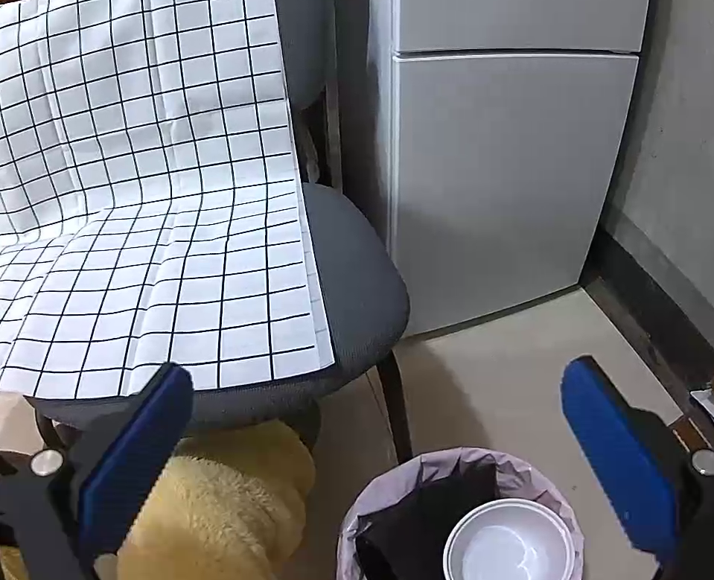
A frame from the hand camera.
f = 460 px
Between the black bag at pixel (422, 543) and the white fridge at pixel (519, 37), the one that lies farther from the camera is the white fridge.
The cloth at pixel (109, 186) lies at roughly 592 mm from the camera.
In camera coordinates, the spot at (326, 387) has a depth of 383 mm.
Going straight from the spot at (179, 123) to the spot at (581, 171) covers 725 mm.
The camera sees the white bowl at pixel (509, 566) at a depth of 453 mm.
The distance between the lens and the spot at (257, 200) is 594 mm.
